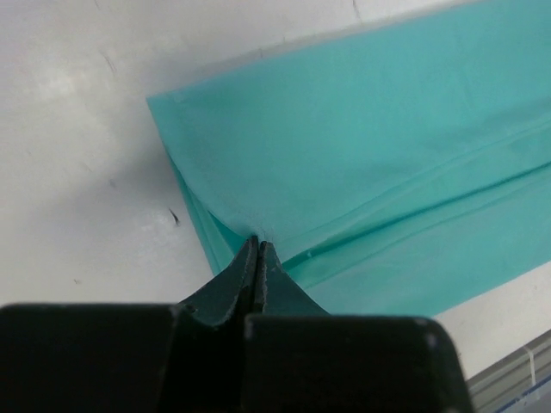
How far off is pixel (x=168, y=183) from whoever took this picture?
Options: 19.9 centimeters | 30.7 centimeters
19.9 centimeters
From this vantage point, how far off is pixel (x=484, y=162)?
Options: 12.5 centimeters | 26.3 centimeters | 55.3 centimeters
26.3 centimeters
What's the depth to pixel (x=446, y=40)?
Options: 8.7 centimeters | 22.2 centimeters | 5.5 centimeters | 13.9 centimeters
22.2 centimeters
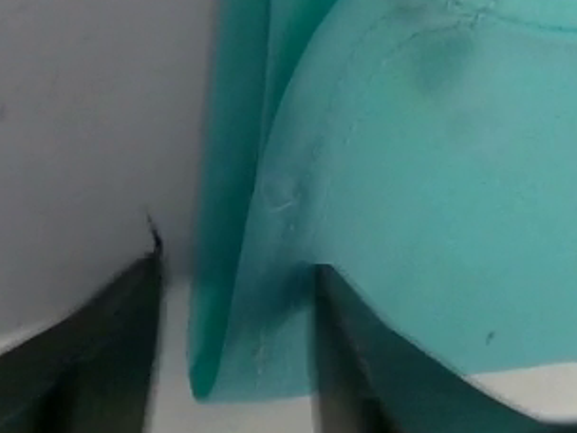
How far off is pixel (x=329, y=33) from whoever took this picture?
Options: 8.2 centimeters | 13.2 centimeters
13.2 centimeters
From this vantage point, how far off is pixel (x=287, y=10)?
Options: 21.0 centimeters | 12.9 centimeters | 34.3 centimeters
12.9 centimeters
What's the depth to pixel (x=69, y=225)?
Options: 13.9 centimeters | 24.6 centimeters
13.9 centimeters
